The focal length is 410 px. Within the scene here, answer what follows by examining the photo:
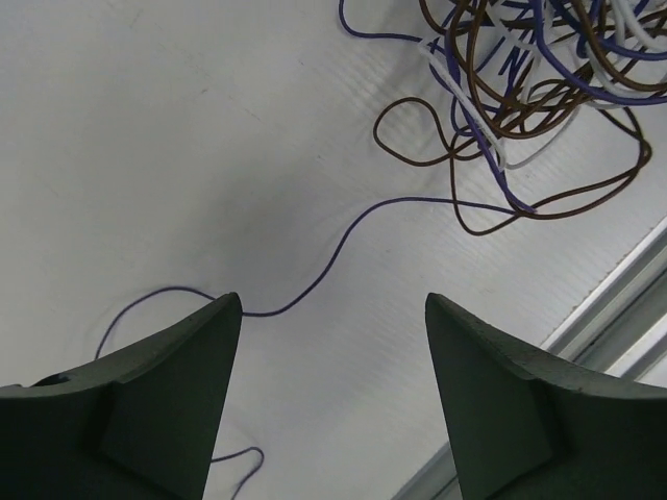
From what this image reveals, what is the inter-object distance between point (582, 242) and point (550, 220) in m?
0.021

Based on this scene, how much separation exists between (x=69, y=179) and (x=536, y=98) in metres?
0.235

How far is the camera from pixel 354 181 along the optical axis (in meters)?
0.203

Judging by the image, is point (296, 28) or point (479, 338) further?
point (296, 28)

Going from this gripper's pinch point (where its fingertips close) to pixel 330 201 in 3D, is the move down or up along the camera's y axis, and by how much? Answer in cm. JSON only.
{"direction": "up", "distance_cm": 4.7}

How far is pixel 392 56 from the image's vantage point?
0.184 meters

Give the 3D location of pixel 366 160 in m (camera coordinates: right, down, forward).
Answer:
(0.021, -0.049, 0.199)

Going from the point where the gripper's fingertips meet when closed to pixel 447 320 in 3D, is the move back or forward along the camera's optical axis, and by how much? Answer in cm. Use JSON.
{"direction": "back", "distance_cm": 2.7}

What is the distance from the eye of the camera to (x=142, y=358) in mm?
88

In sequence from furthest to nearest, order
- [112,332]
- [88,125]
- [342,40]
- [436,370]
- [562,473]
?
1. [112,332]
2. [88,125]
3. [342,40]
4. [436,370]
5. [562,473]

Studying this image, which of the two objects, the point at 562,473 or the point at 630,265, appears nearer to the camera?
the point at 562,473

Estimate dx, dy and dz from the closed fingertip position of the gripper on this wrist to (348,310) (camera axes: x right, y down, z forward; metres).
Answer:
(0.015, 0.010, 0.075)

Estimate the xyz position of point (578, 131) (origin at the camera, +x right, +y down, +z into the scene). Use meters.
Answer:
(0.121, -0.061, 0.187)

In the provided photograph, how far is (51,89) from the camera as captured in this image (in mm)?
201

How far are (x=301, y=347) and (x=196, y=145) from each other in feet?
0.401

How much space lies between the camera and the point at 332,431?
25.1 centimetres

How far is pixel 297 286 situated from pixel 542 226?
0.429 feet

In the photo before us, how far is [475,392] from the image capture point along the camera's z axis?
3.85 inches

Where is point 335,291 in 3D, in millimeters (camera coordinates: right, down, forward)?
(6, 16, 222)

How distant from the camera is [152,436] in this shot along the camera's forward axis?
3.26 inches

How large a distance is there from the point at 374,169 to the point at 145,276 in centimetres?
13.8

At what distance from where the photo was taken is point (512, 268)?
0.690ft

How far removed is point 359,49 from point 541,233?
0.417 feet

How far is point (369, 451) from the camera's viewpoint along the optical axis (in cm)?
25.3

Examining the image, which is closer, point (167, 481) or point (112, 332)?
point (167, 481)

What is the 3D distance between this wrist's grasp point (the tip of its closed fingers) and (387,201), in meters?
0.080

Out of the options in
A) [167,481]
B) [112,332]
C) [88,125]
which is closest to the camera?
[167,481]
